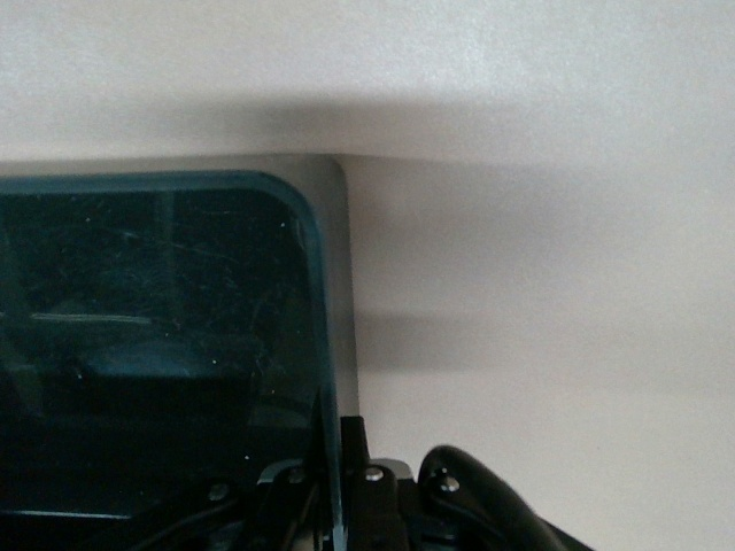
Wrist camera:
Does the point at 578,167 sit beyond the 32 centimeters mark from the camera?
No
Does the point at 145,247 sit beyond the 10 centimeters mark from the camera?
Yes
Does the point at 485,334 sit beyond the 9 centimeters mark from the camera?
Yes
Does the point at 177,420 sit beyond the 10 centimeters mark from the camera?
Yes
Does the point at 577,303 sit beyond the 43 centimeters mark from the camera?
No
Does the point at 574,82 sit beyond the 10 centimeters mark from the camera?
Yes
